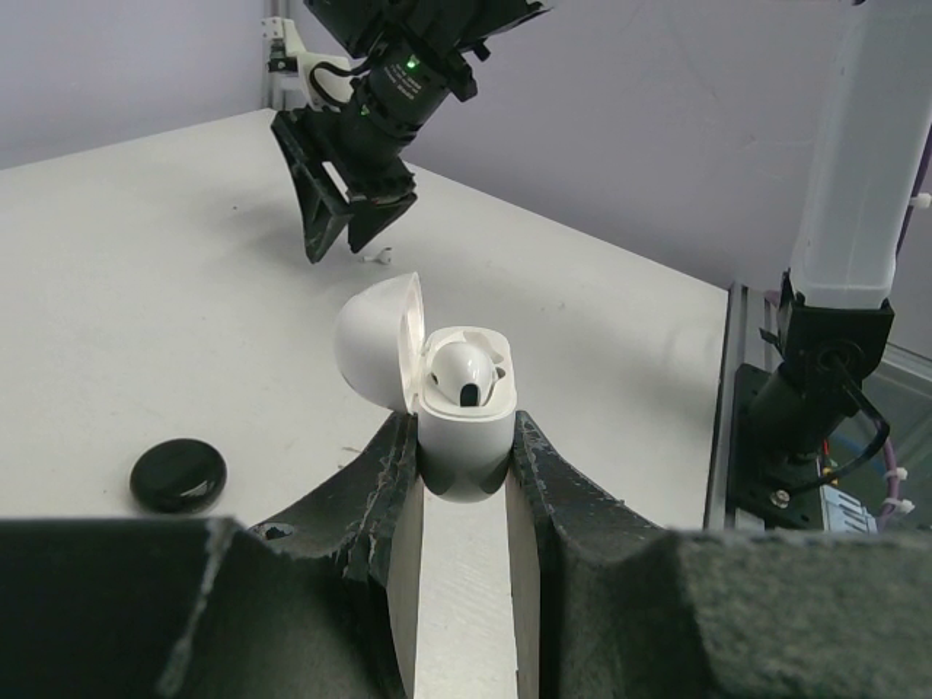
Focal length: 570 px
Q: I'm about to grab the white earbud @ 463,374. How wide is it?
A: approx. 0.5 inches
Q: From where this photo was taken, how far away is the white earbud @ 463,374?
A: approx. 4.5 inches
